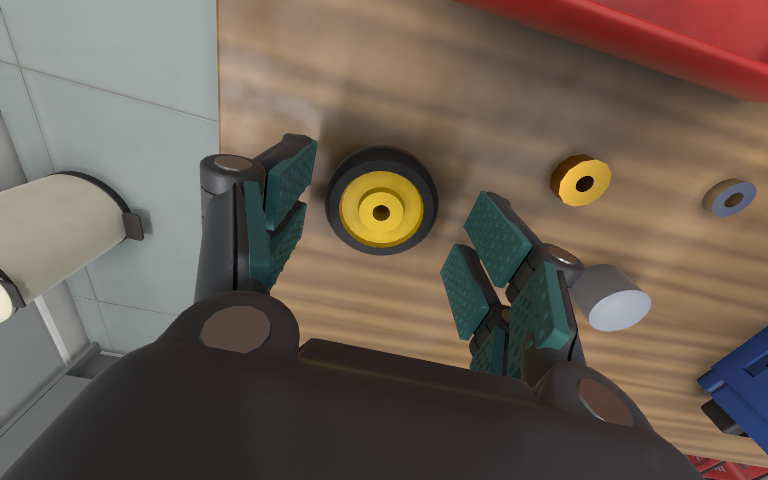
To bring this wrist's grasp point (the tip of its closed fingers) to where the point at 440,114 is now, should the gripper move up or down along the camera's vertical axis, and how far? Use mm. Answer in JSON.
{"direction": "up", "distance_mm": 55}

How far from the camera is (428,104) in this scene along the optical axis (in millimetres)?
136

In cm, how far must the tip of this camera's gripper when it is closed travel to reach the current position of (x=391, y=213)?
1.5

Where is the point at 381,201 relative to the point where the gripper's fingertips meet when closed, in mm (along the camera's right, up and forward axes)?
(-2, 13, 10)

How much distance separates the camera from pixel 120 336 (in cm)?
121.4

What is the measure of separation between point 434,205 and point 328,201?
0.05 m

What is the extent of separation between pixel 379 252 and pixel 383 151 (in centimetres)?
5.3

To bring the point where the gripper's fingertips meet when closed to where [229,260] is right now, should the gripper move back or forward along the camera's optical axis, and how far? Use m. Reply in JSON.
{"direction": "back", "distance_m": 0.077}

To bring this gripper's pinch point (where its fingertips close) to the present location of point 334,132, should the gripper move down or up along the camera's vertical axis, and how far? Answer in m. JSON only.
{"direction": "up", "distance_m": 0.048}

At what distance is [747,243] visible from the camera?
0.17m

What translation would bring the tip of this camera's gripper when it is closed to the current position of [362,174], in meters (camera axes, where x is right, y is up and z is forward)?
(-0.011, 0.025, 0.004)

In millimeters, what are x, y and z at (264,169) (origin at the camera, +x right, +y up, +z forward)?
(-34, 20, 82)

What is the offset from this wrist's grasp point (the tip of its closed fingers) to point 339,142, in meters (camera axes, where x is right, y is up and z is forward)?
(-0.024, 0.044, 0.017)

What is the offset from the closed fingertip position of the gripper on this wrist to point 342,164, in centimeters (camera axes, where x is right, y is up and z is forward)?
(-2.1, 3.0, 0.6)

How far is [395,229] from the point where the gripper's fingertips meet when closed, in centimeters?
2.3

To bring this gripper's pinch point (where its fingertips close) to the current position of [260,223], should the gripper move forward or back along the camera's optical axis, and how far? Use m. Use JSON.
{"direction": "back", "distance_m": 0.069}

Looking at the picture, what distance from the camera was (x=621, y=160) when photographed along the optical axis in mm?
149

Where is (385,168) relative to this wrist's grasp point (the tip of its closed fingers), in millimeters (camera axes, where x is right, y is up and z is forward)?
(0, 27, 2)

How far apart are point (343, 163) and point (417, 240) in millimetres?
54

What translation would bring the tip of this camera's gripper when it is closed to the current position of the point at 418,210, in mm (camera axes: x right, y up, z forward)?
(16, 9, 16)
